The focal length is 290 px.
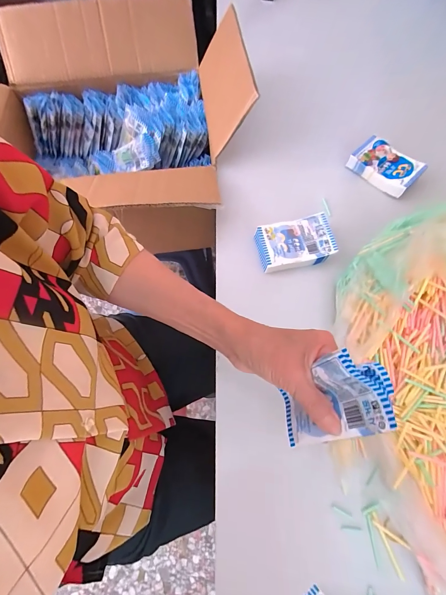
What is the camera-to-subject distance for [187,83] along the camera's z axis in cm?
58.7

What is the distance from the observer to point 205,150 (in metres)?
0.593

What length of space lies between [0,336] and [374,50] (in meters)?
1.274

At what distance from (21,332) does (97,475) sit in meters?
0.152

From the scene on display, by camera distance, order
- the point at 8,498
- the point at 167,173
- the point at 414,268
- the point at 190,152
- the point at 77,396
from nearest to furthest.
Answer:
the point at 8,498 → the point at 77,396 → the point at 414,268 → the point at 167,173 → the point at 190,152

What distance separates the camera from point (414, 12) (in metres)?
0.804

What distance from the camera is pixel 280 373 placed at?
24.4cm

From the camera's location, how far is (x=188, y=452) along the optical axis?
49.0 cm

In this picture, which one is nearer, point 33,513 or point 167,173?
point 33,513

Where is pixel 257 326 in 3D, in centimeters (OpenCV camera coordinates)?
(3.3, 2.7, 27.4)

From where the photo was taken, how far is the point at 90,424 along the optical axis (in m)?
0.247

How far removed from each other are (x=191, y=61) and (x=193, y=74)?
0.097 feet

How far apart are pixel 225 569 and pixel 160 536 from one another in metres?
0.138

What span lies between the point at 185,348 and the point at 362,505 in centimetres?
33.8

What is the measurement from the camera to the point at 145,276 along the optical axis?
0.303m

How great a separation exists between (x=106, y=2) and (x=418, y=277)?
2.425 ft

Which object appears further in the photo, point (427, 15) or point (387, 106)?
point (387, 106)

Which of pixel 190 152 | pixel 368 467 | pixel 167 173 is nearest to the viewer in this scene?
pixel 368 467

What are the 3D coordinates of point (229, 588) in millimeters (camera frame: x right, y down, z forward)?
(8, 334, 333)

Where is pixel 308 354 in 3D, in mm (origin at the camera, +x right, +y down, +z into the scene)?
(73, 48, 247)

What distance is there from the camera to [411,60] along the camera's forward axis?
3.000ft

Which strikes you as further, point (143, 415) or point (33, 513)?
point (143, 415)

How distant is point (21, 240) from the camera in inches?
8.66
